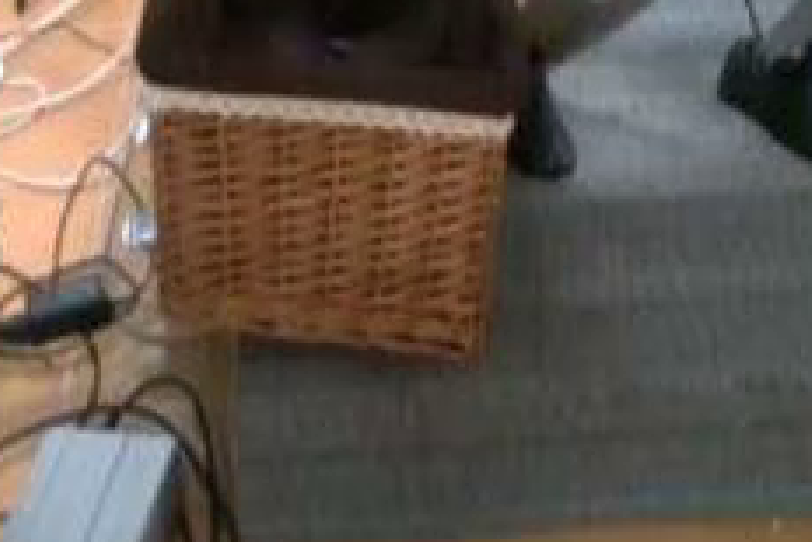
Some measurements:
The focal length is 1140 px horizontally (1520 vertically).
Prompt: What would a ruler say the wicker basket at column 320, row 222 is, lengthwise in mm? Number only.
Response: 290

